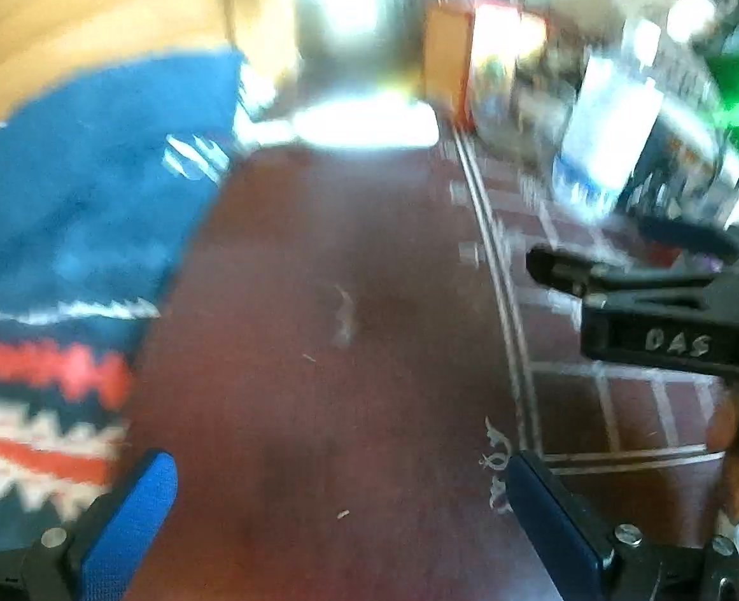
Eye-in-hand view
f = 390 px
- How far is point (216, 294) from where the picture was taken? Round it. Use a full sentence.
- The distance between the lens and point (216, 294) is 23 cm.
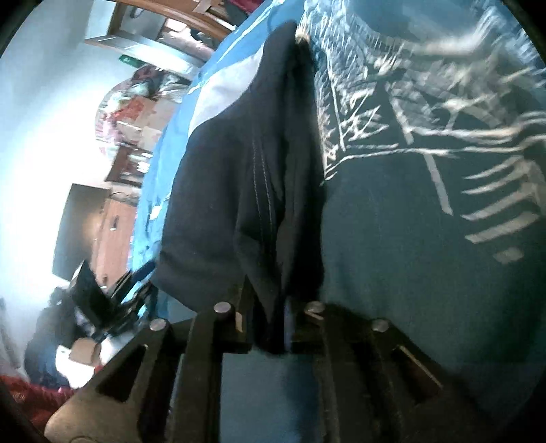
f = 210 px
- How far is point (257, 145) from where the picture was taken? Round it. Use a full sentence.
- The distance between the lens and point (257, 145) is 12 cm.
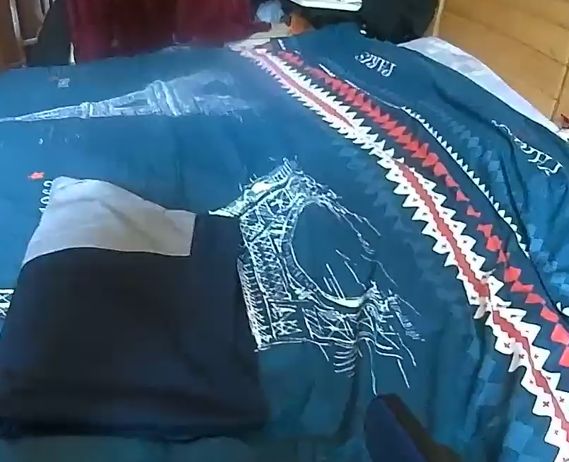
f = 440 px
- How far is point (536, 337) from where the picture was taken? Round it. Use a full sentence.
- The distance between the lens and point (536, 337) is 44 cm.
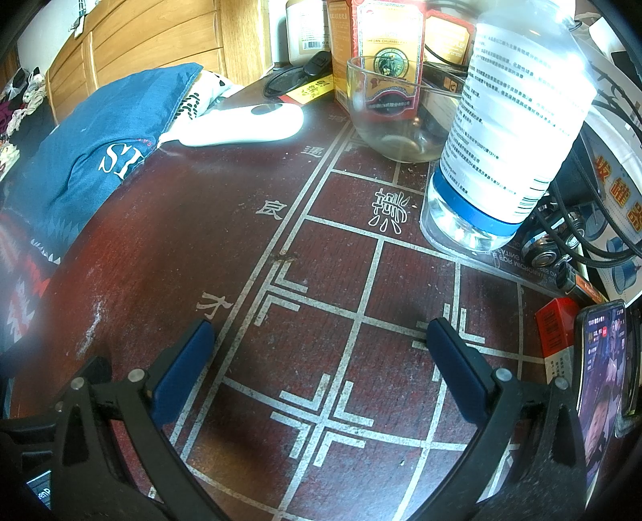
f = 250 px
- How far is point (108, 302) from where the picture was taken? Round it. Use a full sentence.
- The distance between the lens and point (108, 302) is 12 cm.
